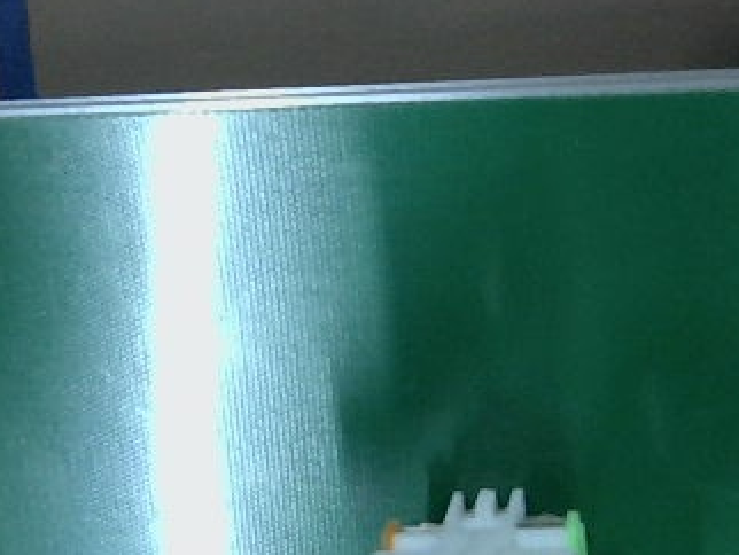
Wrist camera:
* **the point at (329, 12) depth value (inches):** 9.0
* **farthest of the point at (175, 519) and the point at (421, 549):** point at (175, 519)
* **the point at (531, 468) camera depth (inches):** 6.5
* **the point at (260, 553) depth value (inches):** 7.1
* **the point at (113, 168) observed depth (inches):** 6.7
